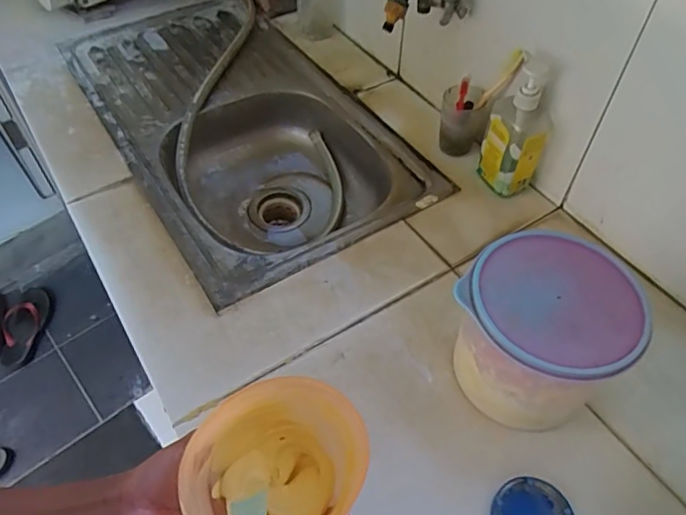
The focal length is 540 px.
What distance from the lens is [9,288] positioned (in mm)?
1691

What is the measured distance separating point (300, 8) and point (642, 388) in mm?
921

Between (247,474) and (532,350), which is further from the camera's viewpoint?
(532,350)

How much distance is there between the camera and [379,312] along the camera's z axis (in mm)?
684

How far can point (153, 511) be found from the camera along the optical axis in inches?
14.61

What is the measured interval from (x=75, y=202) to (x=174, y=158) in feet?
0.580

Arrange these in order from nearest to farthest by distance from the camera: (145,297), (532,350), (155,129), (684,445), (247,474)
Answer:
(247,474)
(532,350)
(684,445)
(145,297)
(155,129)

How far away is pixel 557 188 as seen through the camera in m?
0.788

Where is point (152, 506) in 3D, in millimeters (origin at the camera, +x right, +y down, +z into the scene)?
(-132, 173, 374)

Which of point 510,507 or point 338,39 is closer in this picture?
point 510,507

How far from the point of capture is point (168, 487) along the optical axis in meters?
0.380

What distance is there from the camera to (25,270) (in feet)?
5.590

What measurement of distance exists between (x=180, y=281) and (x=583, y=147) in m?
0.562

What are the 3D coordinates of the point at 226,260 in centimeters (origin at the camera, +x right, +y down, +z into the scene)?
(-15.9, 0.3, 73.3)

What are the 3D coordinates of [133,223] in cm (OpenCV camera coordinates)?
(-29.9, -4.9, 77.1)

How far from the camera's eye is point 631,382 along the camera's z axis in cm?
62.7

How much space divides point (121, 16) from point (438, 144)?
29.22 inches

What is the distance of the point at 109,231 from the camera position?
758mm

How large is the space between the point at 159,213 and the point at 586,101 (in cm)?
60.0

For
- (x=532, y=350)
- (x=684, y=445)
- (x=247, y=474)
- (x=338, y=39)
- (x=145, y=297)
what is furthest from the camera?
(x=338, y=39)

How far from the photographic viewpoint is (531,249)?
0.550 metres

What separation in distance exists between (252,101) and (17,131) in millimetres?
1009
